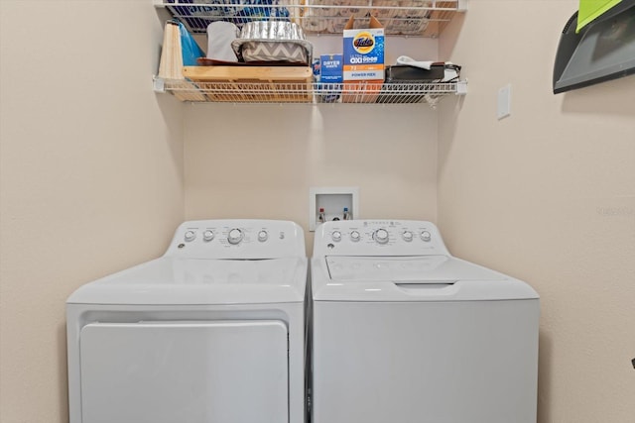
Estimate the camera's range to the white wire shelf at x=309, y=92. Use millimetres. 1643 millimetres.
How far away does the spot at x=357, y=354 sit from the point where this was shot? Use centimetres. 106.6 centimetres.
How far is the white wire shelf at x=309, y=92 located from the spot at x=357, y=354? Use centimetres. 105.7 centimetres.
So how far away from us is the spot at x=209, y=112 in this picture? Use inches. 73.2 inches.
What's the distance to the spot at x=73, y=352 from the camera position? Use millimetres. 1054 millimetres.
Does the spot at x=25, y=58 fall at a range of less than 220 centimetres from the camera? Yep.
